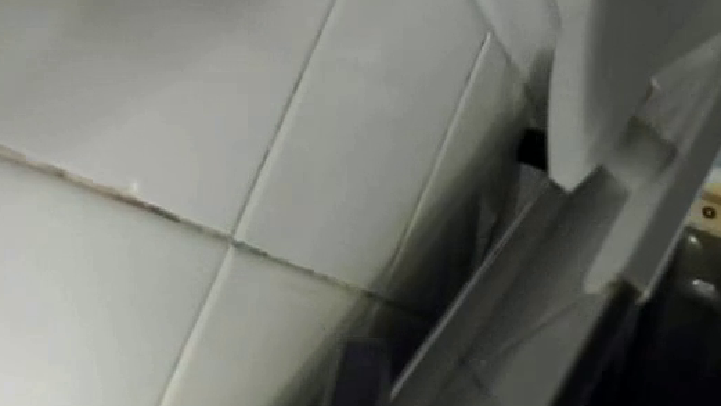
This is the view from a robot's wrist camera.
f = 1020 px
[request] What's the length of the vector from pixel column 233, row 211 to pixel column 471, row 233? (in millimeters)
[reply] 182
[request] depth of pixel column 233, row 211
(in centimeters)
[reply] 23.7
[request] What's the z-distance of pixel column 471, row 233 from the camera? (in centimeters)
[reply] 40.4
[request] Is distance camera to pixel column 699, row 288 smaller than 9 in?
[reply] No
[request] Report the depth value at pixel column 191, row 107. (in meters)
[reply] 0.210
